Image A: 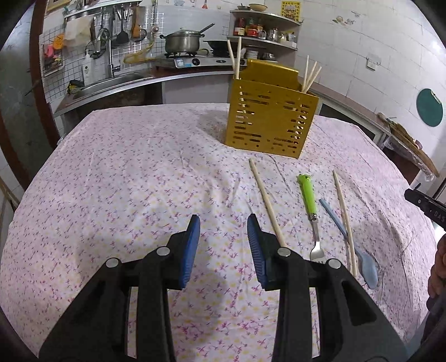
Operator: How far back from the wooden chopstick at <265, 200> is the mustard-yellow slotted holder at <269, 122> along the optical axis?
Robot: 4.9 centimeters.
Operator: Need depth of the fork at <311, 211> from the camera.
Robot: 22.0 centimeters.
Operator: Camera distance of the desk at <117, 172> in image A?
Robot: 24.0 centimeters.
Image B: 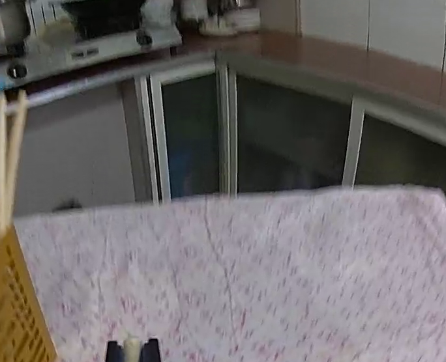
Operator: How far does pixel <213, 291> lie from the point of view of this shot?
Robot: 35.1 centimeters.
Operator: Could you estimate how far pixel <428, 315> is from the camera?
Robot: 32.6 centimeters.
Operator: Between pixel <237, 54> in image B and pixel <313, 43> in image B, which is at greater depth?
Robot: Pixel <313, 43> in image B.
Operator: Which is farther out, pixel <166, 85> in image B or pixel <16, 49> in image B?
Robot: Pixel <166, 85> in image B.
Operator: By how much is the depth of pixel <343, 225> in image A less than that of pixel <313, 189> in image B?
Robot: 109.7 centimeters.
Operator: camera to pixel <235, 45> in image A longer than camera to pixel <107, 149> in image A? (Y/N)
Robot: Y.
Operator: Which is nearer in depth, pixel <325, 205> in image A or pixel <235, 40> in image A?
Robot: Pixel <325, 205> in image A.
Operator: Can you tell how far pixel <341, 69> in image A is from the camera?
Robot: 112.7 centimeters.
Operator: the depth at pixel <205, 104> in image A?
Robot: 48.1 centimeters.
